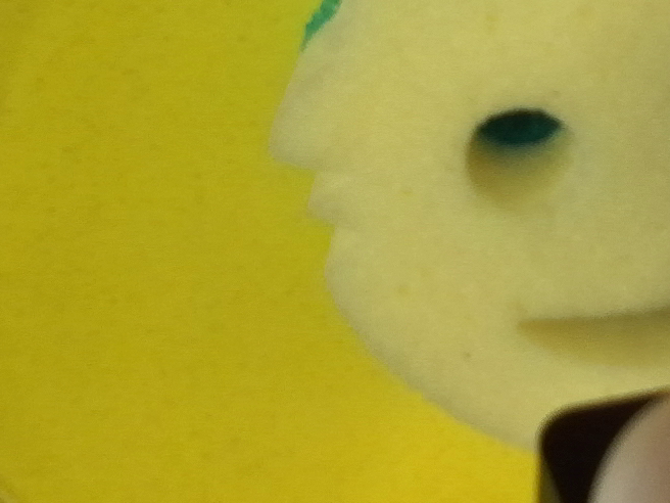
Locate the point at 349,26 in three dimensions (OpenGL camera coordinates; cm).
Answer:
(0.2, 3.1, -14.7)

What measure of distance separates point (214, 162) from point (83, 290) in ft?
0.12

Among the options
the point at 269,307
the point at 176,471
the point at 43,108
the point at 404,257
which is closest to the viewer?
the point at 404,257

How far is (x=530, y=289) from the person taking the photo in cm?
16.5

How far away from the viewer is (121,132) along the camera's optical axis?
19.1 centimetres

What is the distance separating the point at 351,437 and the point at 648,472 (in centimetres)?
15.8

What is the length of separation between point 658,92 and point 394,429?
0.344 ft

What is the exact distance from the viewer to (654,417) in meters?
0.08

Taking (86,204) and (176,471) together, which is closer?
(86,204)

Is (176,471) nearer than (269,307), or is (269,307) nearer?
(269,307)

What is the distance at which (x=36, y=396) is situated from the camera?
222mm

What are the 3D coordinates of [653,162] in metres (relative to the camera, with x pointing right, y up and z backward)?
(0.046, 0.013, -0.153)

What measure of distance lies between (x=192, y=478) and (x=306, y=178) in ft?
0.25

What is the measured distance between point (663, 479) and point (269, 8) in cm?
12.4

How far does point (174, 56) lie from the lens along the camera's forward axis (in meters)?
0.18

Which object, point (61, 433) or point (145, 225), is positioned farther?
point (61, 433)

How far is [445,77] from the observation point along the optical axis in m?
0.15

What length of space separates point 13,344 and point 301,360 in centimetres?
5.4

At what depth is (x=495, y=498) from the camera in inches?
9.36

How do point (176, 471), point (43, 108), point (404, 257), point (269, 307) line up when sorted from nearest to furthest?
point (404, 257) → point (43, 108) → point (269, 307) → point (176, 471)

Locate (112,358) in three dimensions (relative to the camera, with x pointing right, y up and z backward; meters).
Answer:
(-0.042, -0.020, -0.217)

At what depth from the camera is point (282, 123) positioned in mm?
157

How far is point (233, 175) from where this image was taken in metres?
0.20
